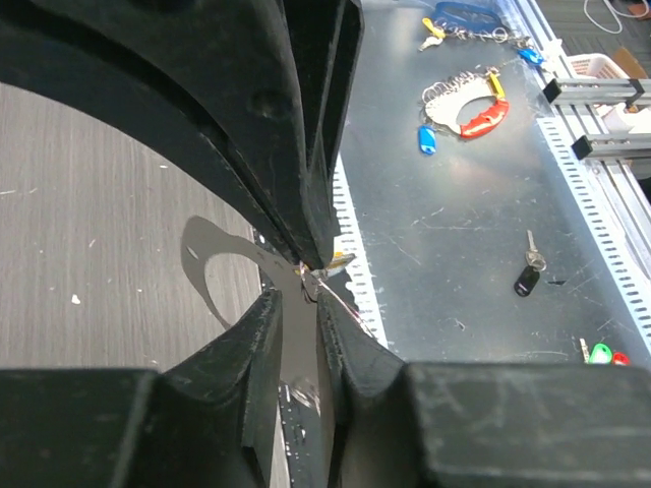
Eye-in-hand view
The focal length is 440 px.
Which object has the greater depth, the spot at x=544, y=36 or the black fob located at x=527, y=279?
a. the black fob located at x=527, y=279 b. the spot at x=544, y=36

b.

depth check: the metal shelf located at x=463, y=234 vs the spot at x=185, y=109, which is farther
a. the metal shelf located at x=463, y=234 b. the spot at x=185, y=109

a.

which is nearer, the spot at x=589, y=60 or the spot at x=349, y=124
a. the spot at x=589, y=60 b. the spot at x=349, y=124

b.

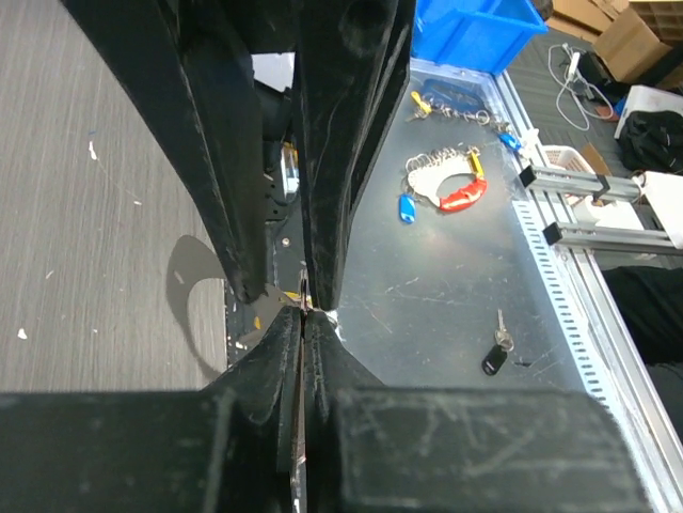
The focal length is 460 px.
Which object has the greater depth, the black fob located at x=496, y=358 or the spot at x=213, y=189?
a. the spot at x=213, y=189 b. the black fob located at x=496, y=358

b.

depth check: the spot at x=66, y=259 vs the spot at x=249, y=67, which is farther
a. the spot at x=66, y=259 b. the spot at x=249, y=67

a.

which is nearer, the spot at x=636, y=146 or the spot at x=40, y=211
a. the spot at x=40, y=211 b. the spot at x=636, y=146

a.

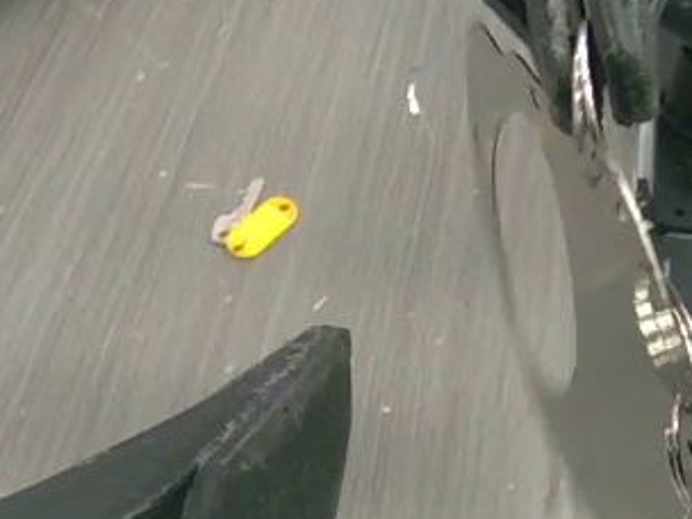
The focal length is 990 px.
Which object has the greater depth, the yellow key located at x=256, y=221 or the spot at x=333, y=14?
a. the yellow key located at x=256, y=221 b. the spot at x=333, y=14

b.

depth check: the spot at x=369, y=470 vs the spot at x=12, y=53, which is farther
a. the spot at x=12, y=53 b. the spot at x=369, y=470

a.

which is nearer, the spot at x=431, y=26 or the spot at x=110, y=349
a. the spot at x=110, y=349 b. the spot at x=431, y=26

a.

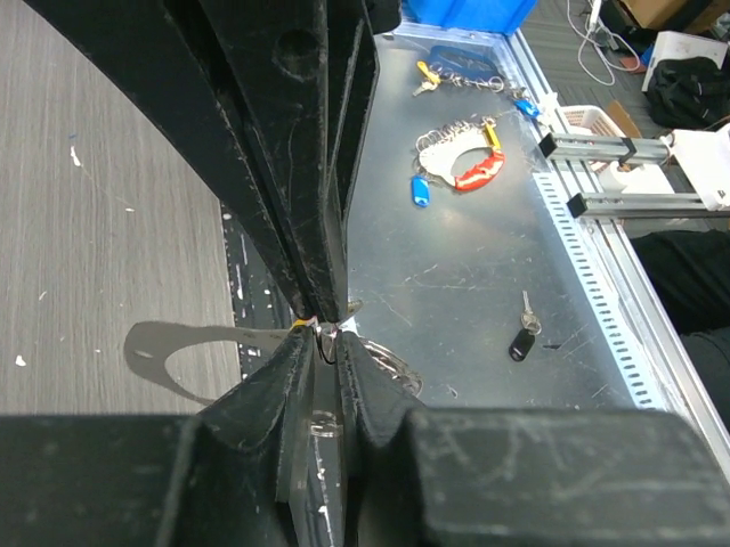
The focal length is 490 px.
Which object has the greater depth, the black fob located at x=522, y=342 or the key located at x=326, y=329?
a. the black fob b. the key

a.

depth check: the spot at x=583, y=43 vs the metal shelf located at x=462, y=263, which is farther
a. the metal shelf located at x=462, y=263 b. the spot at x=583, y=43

b.

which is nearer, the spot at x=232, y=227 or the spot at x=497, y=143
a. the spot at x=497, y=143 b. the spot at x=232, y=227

b.

